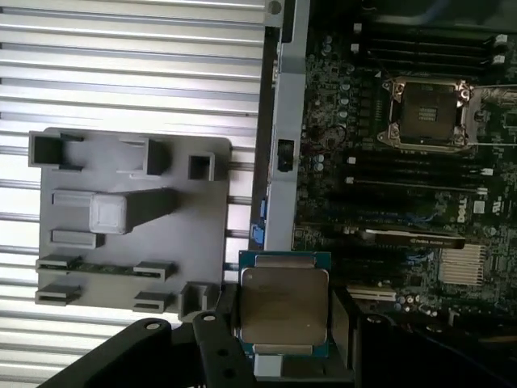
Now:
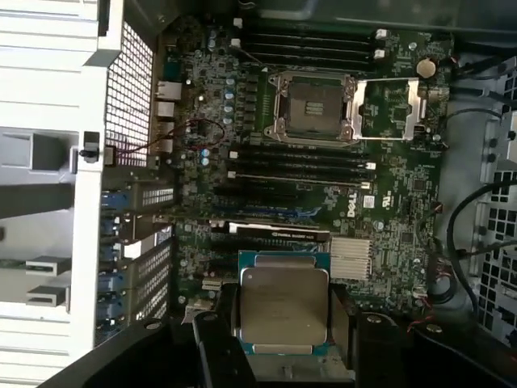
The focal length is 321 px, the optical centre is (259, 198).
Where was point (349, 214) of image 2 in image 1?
[459, 219]
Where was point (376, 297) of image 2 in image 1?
[485, 303]
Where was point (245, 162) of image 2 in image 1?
[357, 167]
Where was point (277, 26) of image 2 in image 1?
[391, 31]
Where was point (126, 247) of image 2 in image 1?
hidden
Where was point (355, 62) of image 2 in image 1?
[469, 68]
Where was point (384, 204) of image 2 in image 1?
[495, 210]
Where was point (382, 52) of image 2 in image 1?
[502, 57]
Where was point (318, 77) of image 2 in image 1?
[432, 82]
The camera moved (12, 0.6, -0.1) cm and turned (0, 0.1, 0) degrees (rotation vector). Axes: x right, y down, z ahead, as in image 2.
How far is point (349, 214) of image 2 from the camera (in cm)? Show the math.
Same point in image 1: (459, 219)
Lens distortion: small
Corrected for the turn = (459, 219) rotated by (0, -0.1, 0) degrees = (458, 219)
Disparity in x = 458 - 349 = 109 px
Pixels from centre = 458 - 259 = 199 px
Depth = (focal length * move right - pixels from centre * move ahead) / disparity = (321 * 12 - 199 * (-0.1)) / 109 = (3852 - (-19.9)) / 109 = 3871.9 / 109 = 35.5 cm
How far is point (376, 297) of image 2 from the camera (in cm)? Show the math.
Same point in image 1: (485, 303)
Lens distortion: small
Corrected for the turn = (485, 303) rotated by (0, -0.1, 0) degrees = (484, 303)
Disparity in x = 484 - 376 = 108 px
Pixels from centre = 484 - 259 = 225 px
Depth = (focal length * move right - pixels from centre * move ahead) / disparity = (321 * 12 - 225 * (-0.1)) / 108 = (3852 - (-22.5)) / 108 = 3874.5 / 108 = 35.9 cm
